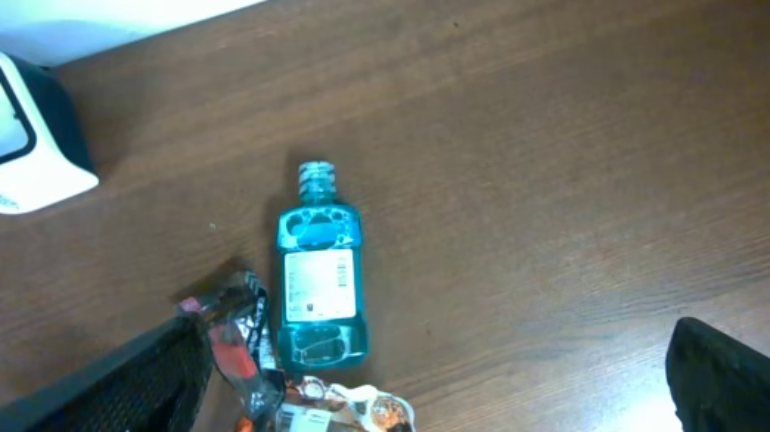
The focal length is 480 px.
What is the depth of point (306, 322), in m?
0.397
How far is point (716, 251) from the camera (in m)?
0.448
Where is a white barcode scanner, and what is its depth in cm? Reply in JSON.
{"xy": [30, 158], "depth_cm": 39.2}
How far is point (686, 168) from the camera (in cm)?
46.4
